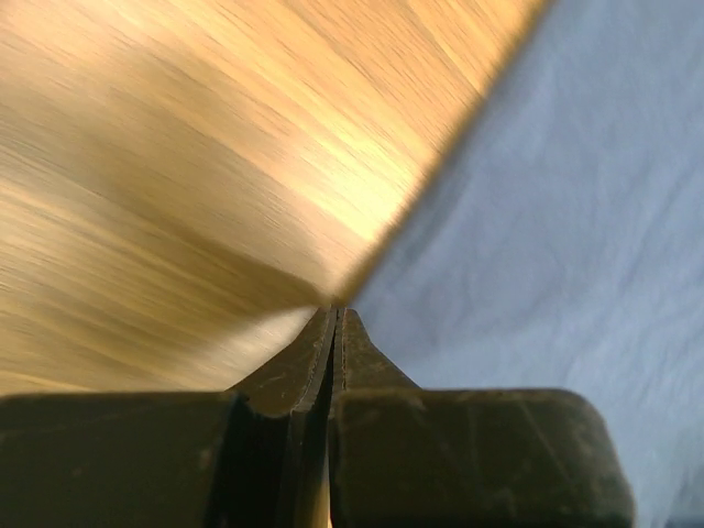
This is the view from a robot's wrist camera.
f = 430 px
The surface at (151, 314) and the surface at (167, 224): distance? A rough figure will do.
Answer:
3cm
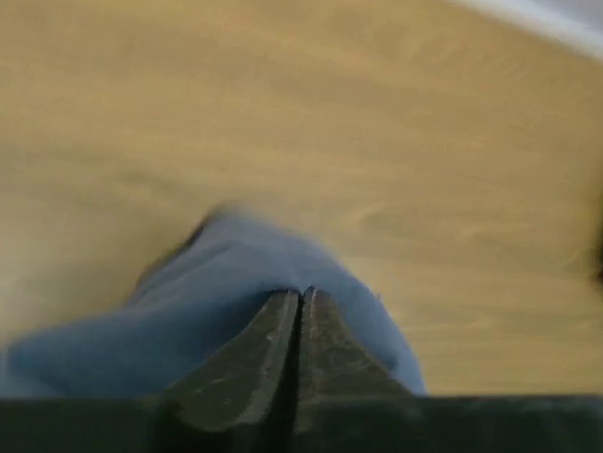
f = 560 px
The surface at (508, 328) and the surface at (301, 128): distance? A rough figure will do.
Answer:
26cm
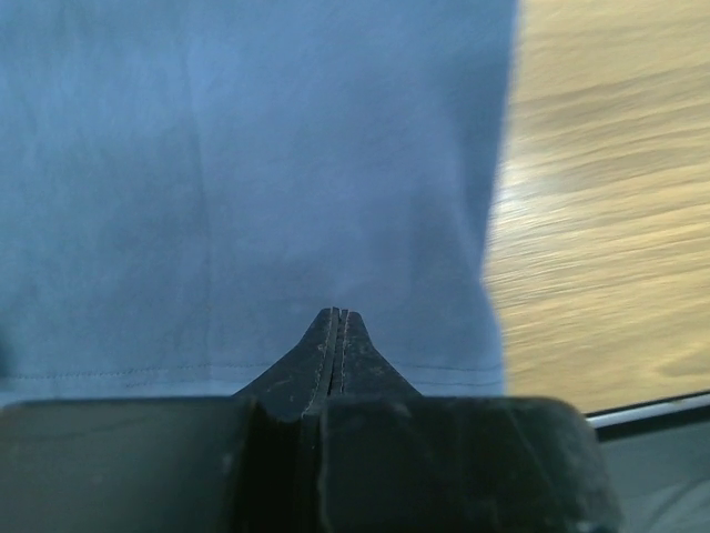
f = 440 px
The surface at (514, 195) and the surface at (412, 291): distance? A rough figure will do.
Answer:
5cm
